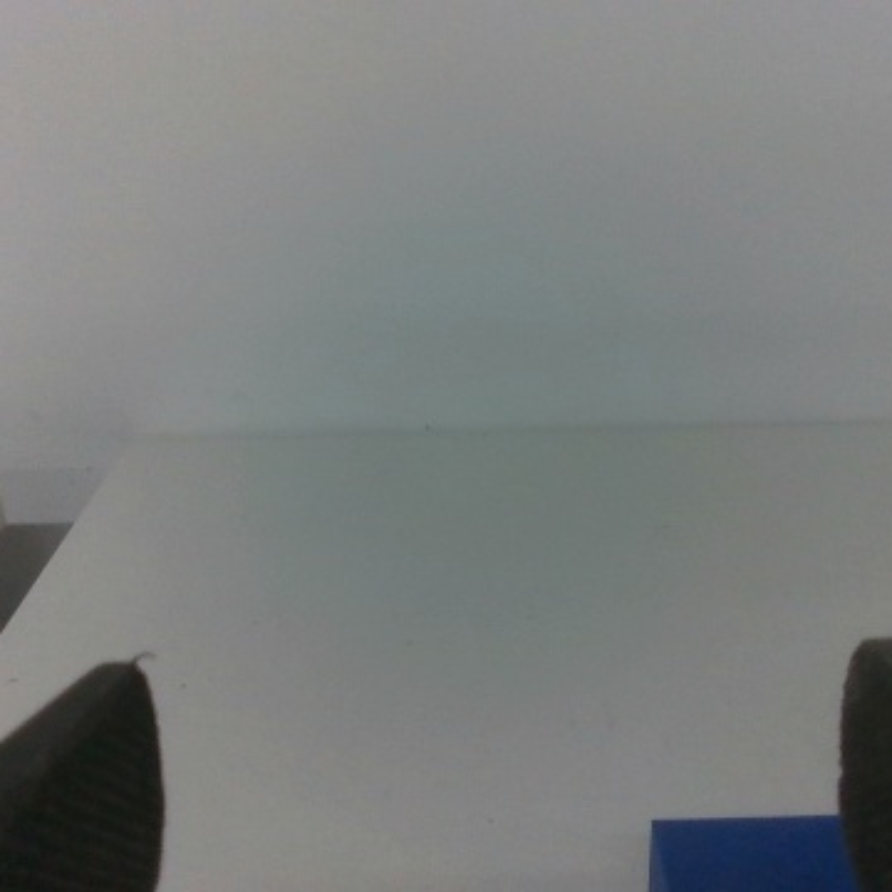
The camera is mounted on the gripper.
Q: Which appears later when sweeping across the photo from right to left, the blue block @ <714, 853> or the white slab @ <504, 635>?
A: the white slab
Q: When painting this scene from back to front, would the white slab @ <504, 635> be painted before the blue block @ <714, 853>?
A: yes
Q: Is pulling the white slab @ <504, 635> to the left in the photo a way to move it away from the blue block @ <714, 853>?
A: yes
Q: Scanning the photo bottom row first and moving up, which gets encountered earlier, the blue block @ <714, 853> or the white slab @ <504, 635>?
A: the blue block
Q: If a function returns true when its first argument is nearer the camera, does `check(the white slab @ <504, 635>, the blue block @ <714, 853>)` return true?
A: no
